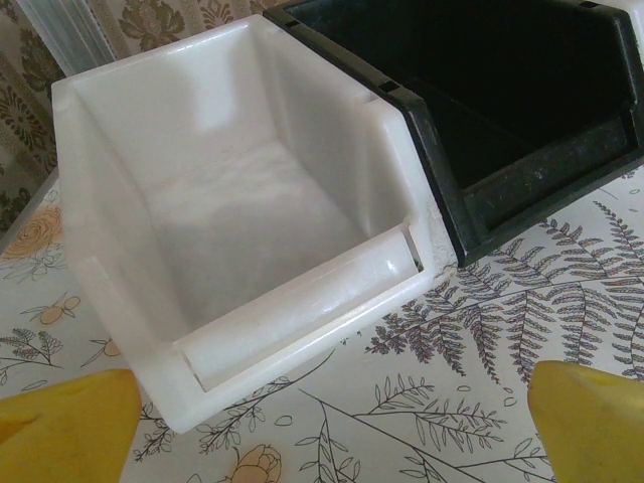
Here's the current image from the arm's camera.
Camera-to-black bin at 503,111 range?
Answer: 244 millimeters.
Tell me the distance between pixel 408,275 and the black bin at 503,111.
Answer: 155 millimeters.
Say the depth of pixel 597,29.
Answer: 176 millimeters.
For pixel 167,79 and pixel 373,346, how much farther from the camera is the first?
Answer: 52 millimeters.
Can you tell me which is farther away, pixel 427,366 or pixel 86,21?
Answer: Pixel 86,21.
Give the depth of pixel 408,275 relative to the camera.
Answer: 151 millimeters.
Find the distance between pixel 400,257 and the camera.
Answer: 149 millimeters.
